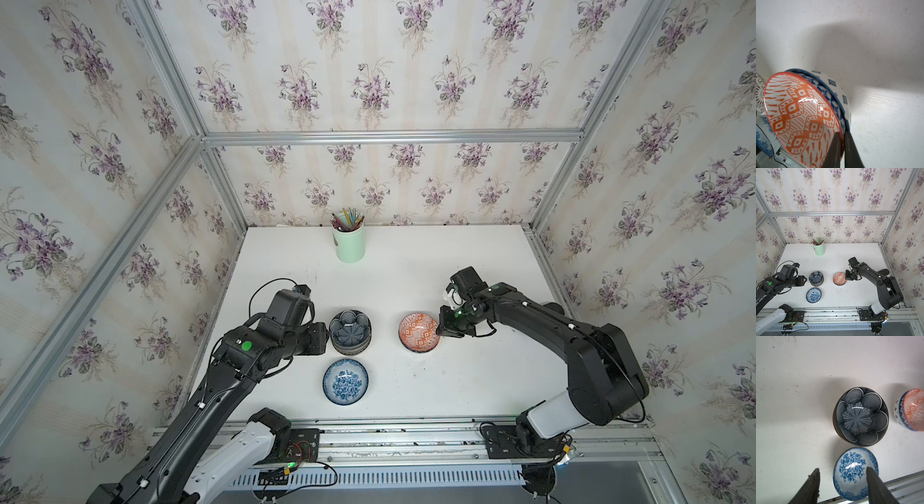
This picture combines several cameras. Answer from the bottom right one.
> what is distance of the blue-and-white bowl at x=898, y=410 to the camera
From where the picture was taken, the blue-and-white bowl at x=898, y=410 is about 26.7 centimetres away.
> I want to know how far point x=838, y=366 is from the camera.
Seen from the camera, point x=838, y=366 lies at a depth of 29.6 centimetres.
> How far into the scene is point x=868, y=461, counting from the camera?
Point x=868, y=461 sits 26.3 centimetres from the camera.
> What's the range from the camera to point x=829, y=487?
The camera sees point x=829, y=487 at a depth of 26.8 centimetres.
